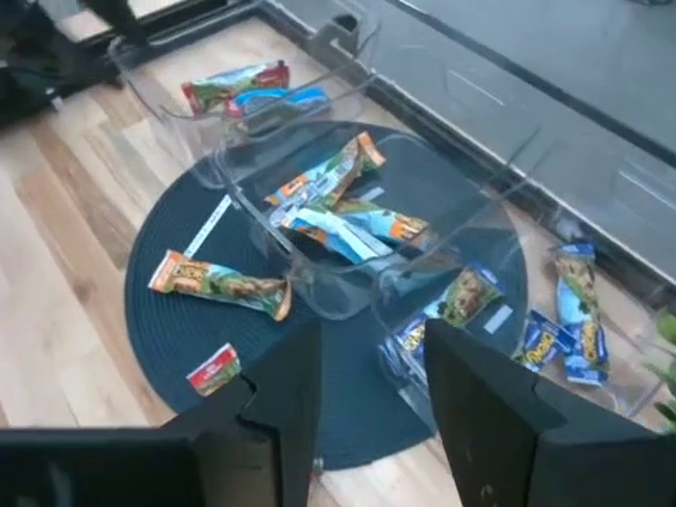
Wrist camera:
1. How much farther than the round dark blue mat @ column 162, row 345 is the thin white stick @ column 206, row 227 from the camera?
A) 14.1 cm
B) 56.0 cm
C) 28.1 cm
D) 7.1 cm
D
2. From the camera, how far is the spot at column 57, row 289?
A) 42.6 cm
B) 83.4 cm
A
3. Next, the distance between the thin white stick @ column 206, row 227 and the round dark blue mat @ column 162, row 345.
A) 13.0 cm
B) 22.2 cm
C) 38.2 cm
A
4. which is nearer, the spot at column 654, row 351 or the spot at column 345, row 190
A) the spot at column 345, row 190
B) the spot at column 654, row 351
B
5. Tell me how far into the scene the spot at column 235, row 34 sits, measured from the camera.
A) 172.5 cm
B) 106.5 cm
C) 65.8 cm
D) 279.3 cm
C
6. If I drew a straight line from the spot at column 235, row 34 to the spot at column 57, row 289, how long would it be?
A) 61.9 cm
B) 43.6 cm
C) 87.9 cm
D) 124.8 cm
B
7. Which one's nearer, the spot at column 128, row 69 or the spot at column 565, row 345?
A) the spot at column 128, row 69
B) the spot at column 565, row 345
B
